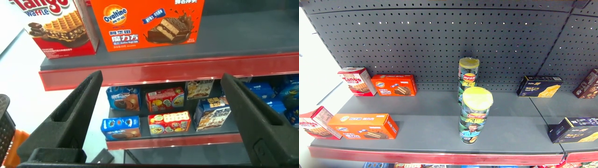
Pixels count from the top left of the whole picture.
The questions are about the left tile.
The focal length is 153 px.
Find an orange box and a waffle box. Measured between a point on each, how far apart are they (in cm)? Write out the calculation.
Orange box: pixel (145, 23), depth ~ 24.5 cm
Waffle box: pixel (58, 23), depth ~ 22.9 cm
Difference in the image plane ~ 13.1 cm
Depth difference = 24.5 - 22.9 = 1.6 cm
Total distance = sqrt(difference in the image plane**2 + depth difference**2) = sqrt(13.1**2 + 1.6**2) = 13.2 cm
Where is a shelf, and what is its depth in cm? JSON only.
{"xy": [168, 69], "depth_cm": 26.6}
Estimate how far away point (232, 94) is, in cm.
11.1
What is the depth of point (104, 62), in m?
0.26
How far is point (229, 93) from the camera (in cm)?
11.5
